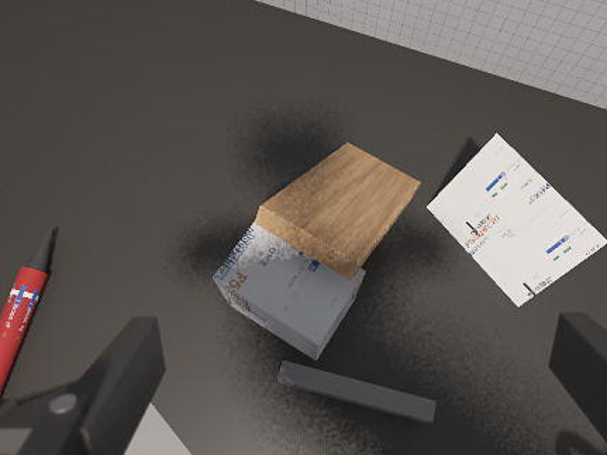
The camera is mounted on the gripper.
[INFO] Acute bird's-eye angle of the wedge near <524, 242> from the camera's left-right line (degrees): 53
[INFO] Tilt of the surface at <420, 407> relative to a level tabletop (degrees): 0
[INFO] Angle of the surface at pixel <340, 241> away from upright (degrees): 57
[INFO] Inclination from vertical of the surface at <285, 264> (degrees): 90
